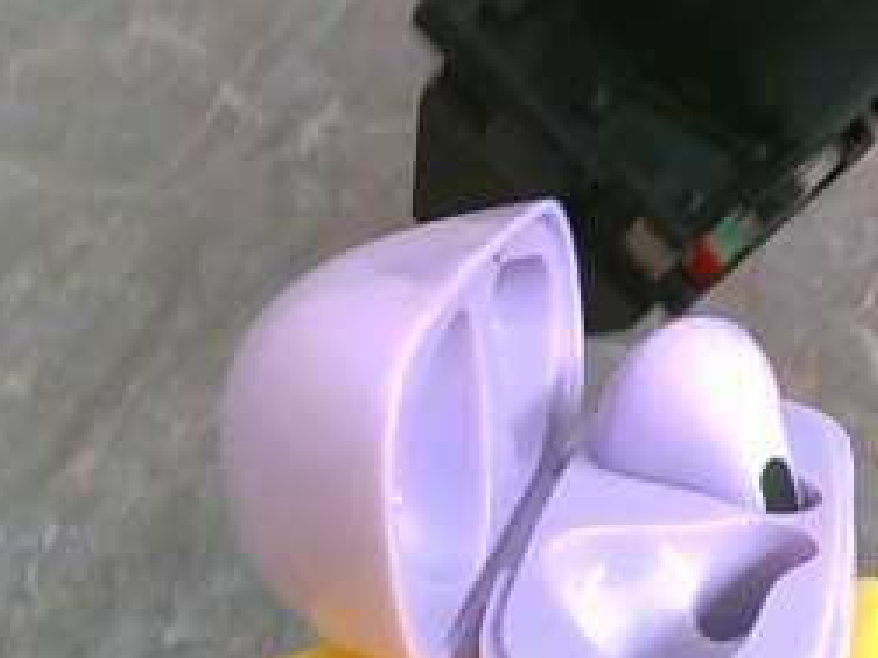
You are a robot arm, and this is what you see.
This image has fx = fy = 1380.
How far is the lid near 411,386 away from the seated earbud near 690,421?
1.0 inches.
What's the grasp width for the seated earbud?
0.5 inches.
